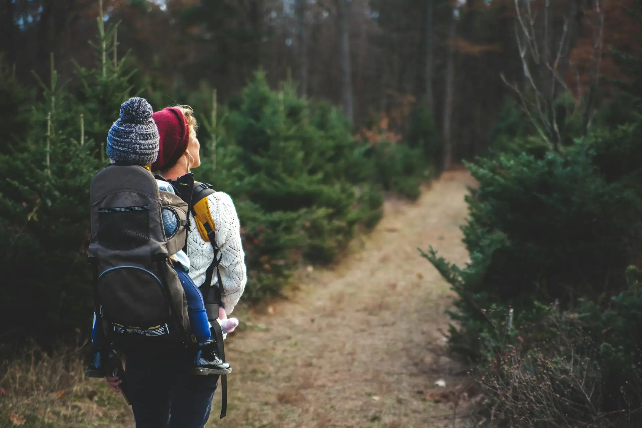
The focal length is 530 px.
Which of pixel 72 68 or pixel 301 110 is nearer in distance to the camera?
pixel 301 110

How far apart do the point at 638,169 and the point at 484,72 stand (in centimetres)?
3086

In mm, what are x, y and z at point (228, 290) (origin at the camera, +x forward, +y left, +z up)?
(2654, 460, -382)

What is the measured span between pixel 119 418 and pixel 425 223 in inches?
431

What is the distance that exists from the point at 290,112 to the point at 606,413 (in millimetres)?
7304

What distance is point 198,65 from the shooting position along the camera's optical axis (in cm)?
2359

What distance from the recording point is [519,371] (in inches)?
146

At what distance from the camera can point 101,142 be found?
16.7ft

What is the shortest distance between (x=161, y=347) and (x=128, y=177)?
29.5 inches

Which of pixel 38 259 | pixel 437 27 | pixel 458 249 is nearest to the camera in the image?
pixel 38 259

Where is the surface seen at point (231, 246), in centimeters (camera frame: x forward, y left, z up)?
(260, 43, -16)

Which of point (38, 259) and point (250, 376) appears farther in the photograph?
point (250, 376)

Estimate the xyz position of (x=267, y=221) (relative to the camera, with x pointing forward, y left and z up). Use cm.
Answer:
(772, 77, -11)

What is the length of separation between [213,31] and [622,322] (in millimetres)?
22720

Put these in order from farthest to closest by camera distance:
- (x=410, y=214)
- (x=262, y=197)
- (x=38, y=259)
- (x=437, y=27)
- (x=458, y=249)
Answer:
1. (x=437, y=27)
2. (x=410, y=214)
3. (x=458, y=249)
4. (x=262, y=197)
5. (x=38, y=259)

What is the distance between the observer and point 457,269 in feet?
17.2

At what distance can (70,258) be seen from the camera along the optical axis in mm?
4406

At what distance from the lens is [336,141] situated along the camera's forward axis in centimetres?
1199

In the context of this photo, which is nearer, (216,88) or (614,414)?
(614,414)

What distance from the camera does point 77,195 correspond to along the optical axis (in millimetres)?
4453

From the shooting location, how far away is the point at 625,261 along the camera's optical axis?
4.87m

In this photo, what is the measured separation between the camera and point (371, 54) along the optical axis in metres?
34.5

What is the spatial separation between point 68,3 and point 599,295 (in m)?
12.8
